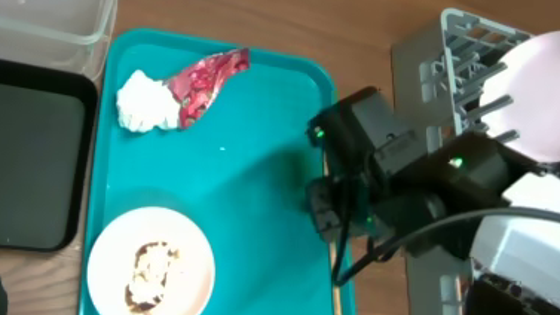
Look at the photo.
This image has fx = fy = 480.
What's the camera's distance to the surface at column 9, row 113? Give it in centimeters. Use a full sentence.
The range from the camera to the surface at column 9, row 113 is 48.2 cm.

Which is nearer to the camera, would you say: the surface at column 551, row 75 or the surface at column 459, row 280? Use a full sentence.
Of the surface at column 551, row 75 and the surface at column 459, row 280, the one in front from the camera's view is the surface at column 459, row 280.

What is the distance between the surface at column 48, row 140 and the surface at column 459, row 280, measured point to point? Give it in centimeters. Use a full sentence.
From the surface at column 48, row 140 to the surface at column 459, row 280 it is 47.6 cm.

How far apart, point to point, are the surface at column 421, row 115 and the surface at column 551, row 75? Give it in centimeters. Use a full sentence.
The straight-line distance between the surface at column 421, row 115 and the surface at column 551, row 75 is 19.0 cm.

